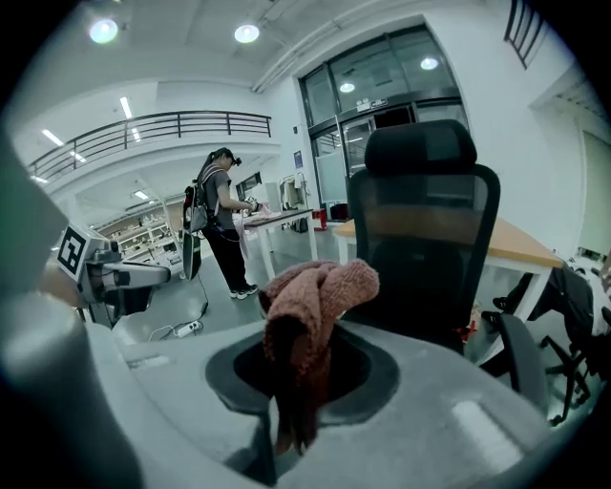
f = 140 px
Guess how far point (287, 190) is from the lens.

Approx. 3.38 m.

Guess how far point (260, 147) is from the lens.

Approx. 3.19 m.

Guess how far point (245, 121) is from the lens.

Approx. 2.91 m.

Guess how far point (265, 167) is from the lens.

Approx. 4.20 m.

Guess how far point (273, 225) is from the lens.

Approx. 1.29 m.

